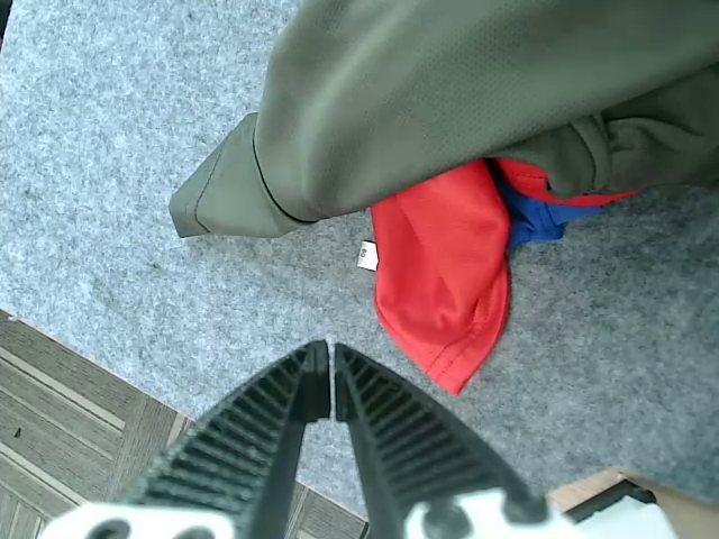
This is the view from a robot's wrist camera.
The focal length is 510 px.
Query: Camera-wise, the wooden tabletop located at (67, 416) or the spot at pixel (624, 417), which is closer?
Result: the spot at pixel (624, 417)
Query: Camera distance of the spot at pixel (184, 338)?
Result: 0.301 m
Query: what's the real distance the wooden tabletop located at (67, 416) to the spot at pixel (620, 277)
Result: 1.215 m
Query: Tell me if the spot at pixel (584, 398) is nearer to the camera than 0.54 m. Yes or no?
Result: yes
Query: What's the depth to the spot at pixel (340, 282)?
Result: 0.270 m
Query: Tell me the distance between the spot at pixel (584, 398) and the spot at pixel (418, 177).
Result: 0.142 m
